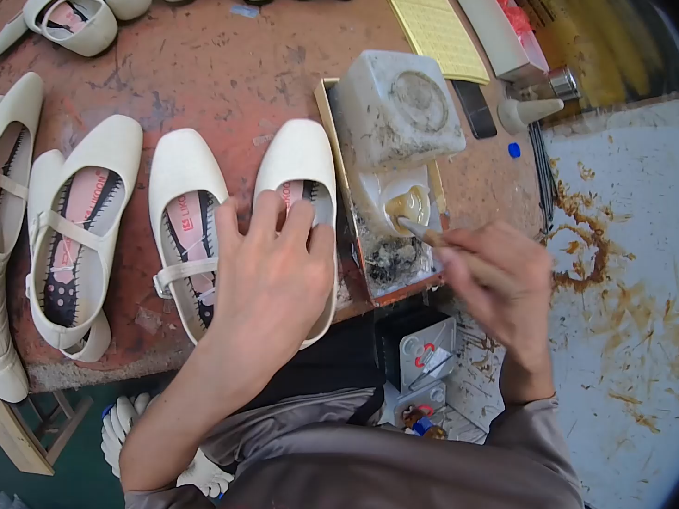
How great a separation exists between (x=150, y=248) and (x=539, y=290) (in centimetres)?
38.0

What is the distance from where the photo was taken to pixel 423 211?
33.9cm

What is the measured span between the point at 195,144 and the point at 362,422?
46.3 cm

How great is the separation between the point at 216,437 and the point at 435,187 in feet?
1.567

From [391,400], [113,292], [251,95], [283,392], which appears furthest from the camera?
[391,400]

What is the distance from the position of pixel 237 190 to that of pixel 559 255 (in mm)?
704

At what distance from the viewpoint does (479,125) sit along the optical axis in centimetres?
42.4

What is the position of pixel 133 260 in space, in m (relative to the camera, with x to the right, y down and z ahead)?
(-0.229, 0.007, 0.258)

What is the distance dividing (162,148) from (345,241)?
0.233m

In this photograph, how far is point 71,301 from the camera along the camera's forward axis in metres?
0.179

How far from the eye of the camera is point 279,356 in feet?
0.612

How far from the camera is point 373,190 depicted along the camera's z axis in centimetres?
31.9

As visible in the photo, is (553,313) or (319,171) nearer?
(319,171)

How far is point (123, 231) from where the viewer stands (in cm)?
25.0

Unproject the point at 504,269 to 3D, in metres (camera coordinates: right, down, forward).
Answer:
(0.127, 0.011, 0.191)

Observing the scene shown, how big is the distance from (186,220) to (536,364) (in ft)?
1.344

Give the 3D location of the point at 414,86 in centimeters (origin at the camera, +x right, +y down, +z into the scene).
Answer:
(8.2, -17.0, 24.7)

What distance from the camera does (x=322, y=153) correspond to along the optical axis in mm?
295

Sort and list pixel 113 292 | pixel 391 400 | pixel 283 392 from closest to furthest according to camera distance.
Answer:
pixel 113 292
pixel 283 392
pixel 391 400

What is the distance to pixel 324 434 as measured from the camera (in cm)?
32.5

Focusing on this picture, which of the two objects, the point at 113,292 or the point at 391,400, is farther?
the point at 391,400

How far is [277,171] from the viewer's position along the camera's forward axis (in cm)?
27.8
